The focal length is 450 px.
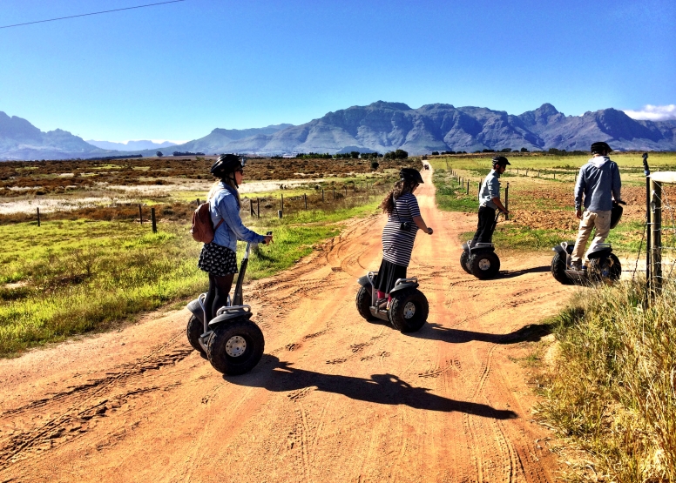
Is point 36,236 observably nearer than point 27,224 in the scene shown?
Yes

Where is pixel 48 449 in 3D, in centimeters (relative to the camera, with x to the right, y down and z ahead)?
(-232, 167, 361)

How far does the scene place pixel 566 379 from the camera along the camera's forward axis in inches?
161

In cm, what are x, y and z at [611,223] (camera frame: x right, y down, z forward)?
(428, -29, 705)

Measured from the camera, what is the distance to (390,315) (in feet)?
19.1

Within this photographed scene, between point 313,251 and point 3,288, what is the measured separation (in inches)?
290

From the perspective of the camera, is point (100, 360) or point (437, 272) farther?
point (437, 272)

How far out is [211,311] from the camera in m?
4.79

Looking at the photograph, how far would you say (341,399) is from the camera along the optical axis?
14.2ft

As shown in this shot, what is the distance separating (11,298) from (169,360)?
6566 mm

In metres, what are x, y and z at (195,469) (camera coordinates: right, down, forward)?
(-1.06, 1.70, 3.36)

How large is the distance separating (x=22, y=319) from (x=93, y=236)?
15.1 m

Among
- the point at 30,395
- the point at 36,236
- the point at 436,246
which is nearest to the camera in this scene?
the point at 30,395

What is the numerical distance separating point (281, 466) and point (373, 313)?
2977mm

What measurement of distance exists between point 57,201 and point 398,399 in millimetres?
40886

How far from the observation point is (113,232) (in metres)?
21.6

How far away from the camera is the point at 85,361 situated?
533 centimetres

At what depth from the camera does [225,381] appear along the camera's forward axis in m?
4.72

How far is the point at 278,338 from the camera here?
595cm

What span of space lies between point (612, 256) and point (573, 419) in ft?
15.2

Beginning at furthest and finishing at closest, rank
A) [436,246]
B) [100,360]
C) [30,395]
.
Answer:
[436,246]
[100,360]
[30,395]

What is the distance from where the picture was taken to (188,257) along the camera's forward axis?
12.5m
